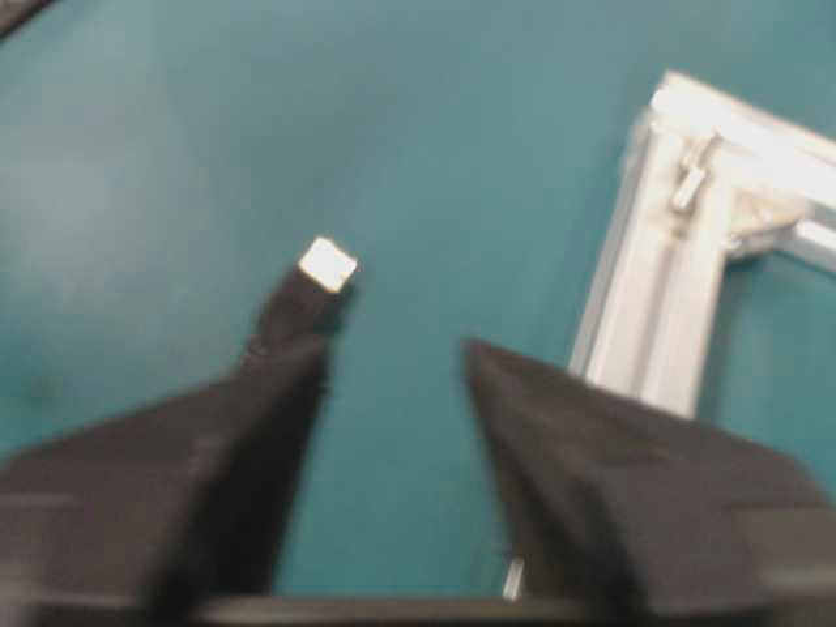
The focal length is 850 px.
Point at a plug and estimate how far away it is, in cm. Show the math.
Position in the image: (328, 261)
Endpoints: (274, 293), (325, 328)
Span in the image = sqrt((325 - 274)^2 + (328 - 293)^2) = 62 px
True span ≈ 1.6 cm
Depth = focal length * true span / span in the image = 850 * 1.6 / 62 = 21.9 cm
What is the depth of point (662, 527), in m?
0.083
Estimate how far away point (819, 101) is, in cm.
31.2
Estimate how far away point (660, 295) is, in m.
0.235
